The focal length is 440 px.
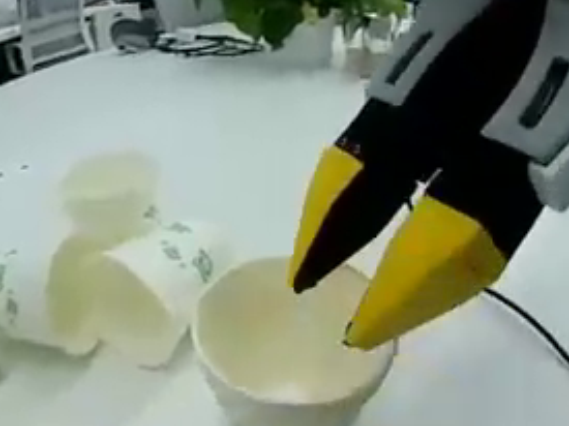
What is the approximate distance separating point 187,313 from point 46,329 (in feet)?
0.269

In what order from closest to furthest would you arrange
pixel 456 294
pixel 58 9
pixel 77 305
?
pixel 456 294 → pixel 77 305 → pixel 58 9

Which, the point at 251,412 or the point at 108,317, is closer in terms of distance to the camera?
the point at 251,412

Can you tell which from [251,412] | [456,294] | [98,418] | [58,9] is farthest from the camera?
[58,9]

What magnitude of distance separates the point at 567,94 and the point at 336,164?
78mm

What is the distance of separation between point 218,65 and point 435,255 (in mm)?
854

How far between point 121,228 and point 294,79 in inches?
23.16

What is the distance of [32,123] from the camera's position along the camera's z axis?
2.025ft

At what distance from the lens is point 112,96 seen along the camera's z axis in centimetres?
70.7

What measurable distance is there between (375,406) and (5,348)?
0.796 ft

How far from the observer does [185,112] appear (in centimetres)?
60.9

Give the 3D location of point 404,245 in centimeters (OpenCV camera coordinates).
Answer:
(3.2, 0.8, 11.2)

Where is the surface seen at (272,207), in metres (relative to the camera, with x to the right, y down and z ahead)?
(-0.011, -0.005, 0.393)

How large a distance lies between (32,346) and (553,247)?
0.449 meters

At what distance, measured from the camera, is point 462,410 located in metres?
0.220

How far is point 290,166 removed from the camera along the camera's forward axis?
1.522ft

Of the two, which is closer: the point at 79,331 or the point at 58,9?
the point at 79,331

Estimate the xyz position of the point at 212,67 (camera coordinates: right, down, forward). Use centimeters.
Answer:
(-14.3, -30.1, 85.3)

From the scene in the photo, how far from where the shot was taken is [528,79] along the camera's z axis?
0.348 ft

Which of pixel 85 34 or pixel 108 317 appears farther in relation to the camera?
pixel 85 34

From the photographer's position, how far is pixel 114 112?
0.624m

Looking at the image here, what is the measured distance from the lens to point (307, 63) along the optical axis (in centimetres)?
84.8

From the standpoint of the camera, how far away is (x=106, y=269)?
0.216 meters
